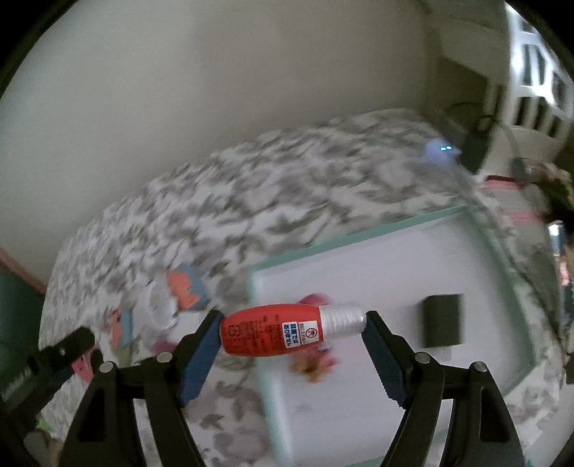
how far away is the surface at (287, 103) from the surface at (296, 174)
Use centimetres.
23.0
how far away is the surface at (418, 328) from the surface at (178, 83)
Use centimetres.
60.6
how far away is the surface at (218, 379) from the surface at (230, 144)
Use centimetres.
48.8
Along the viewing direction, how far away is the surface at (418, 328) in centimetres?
19.4
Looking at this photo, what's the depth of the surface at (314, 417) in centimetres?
17.4
